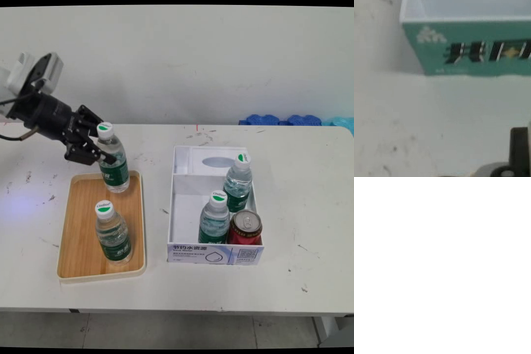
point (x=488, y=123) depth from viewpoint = 38.6 centimetres
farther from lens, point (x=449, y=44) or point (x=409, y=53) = Point (x=409, y=53)
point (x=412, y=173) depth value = 38.1 centimetres
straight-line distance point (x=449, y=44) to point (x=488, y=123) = 7.0 centimetres
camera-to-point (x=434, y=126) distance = 39.5 centimetres
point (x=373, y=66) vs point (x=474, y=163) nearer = Point (x=474, y=163)
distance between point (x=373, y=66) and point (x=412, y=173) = 10.6 centimetres
